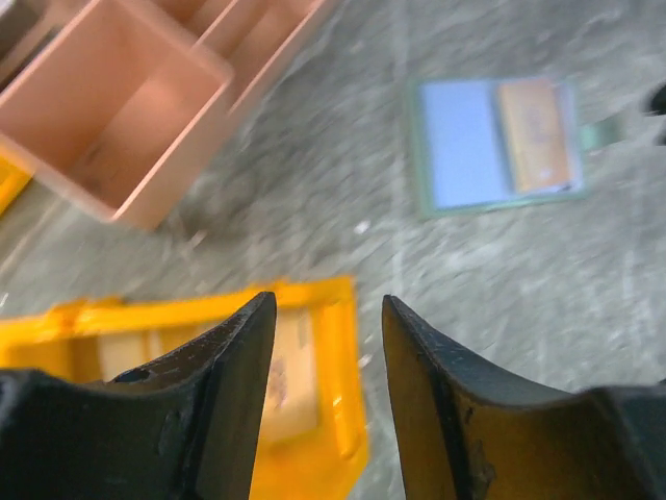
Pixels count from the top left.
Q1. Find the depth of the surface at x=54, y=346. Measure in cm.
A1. The z-distance from the camera to the surface at x=54, y=346 is 21.3cm.

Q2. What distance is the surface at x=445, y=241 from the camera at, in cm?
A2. The depth of the surface at x=445, y=241 is 30.9cm.

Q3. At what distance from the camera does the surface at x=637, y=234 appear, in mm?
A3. In camera coordinates, the surface at x=637, y=234 has a depth of 356mm.

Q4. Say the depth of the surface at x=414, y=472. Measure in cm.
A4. The range from the camera to the surface at x=414, y=472 is 9.7cm.

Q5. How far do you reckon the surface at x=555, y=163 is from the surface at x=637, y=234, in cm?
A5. Measured in 3D, the distance from the surface at x=555, y=163 to the surface at x=637, y=234 is 11.2cm.

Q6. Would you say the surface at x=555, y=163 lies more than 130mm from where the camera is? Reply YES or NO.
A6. YES.

